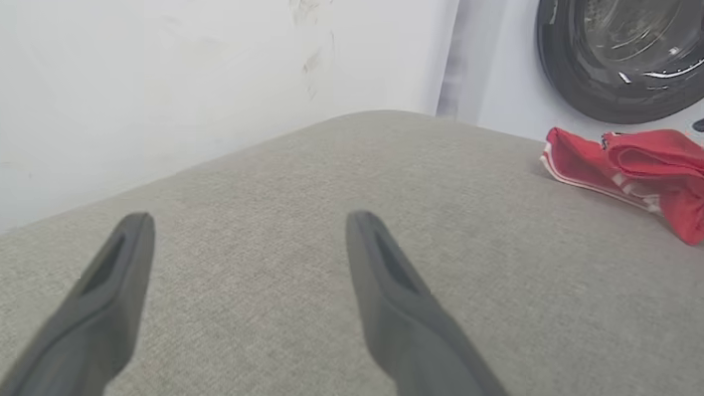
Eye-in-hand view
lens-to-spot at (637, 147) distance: 369 millimeters
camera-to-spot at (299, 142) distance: 469 millimeters
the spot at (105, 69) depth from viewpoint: 456 millimeters
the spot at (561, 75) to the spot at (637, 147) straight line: 942 millimeters
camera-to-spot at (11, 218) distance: 419 millimeters
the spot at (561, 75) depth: 1228 millimeters
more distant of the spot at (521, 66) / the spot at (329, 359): the spot at (521, 66)
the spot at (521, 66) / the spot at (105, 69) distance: 1033 millimeters
